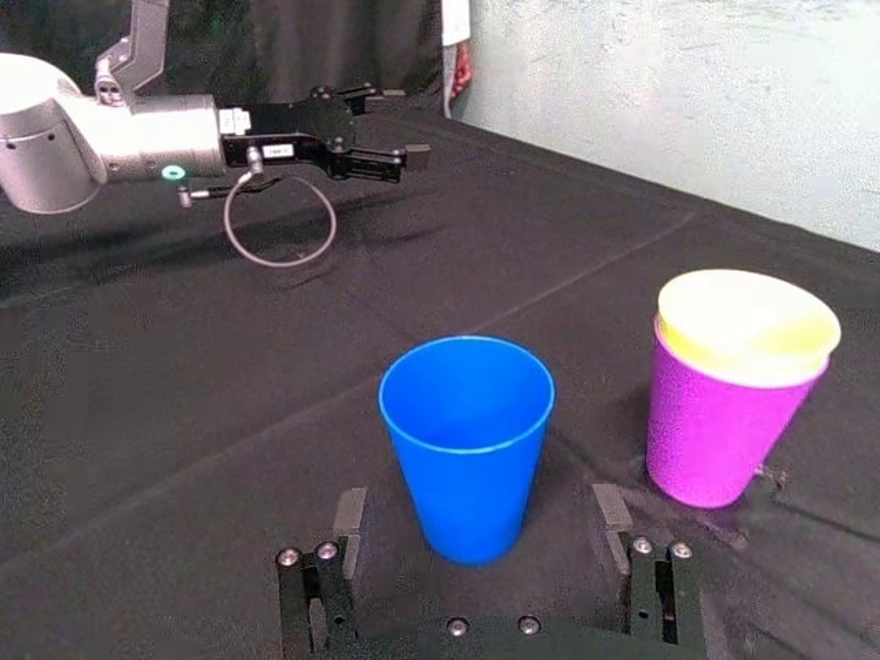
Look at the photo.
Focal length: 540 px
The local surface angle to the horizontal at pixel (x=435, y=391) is 85 deg.
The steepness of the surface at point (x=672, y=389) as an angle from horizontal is 83 deg.
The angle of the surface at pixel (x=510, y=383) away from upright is 2 deg.
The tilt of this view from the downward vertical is 55 deg.
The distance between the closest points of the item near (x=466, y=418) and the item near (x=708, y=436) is 4.7 cm.
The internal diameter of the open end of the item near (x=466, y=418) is 6.1 cm.
